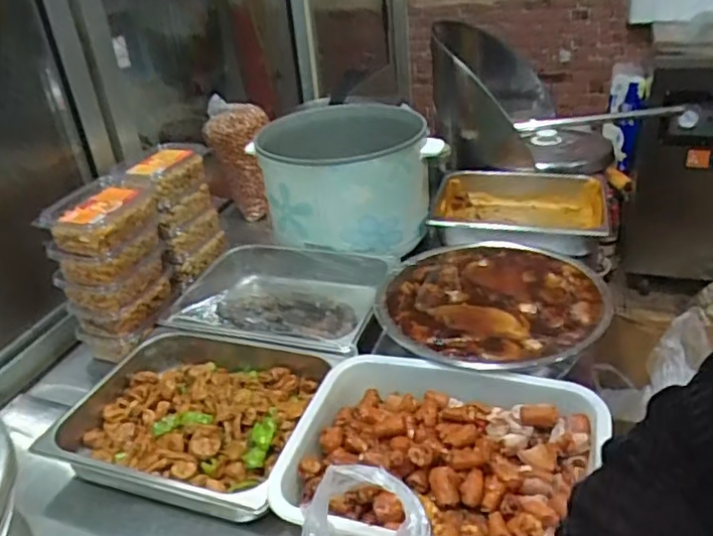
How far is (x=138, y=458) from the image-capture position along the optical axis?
2.498ft

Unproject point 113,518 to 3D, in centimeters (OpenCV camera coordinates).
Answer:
(-28.2, 29.1, 72.3)

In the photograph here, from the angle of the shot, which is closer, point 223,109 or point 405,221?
point 405,221

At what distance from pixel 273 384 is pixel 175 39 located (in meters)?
2.037

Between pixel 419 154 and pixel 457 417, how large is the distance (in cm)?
53.5

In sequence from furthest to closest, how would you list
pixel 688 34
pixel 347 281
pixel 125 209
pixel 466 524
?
pixel 688 34, pixel 347 281, pixel 125 209, pixel 466 524

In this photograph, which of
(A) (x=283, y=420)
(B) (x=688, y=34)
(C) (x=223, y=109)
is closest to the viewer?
(A) (x=283, y=420)

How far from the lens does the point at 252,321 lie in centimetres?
97.5

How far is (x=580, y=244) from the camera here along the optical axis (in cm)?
113.3

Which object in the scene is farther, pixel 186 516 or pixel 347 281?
pixel 347 281

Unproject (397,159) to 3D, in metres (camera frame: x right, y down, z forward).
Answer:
(0.068, -0.180, 1.038)

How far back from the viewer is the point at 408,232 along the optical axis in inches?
45.44

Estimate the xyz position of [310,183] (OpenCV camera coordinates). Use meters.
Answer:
(-0.077, -0.141, 1.046)

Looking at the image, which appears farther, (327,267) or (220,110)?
(220,110)

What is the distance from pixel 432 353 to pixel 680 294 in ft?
6.376

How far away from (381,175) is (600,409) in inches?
20.41

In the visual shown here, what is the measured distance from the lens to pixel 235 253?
3.653ft

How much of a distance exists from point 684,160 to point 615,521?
78.60 inches

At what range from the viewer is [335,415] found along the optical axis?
763mm

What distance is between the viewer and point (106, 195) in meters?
0.955

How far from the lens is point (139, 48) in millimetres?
2343

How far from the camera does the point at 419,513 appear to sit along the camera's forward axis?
0.420m

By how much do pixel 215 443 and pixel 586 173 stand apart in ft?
3.243
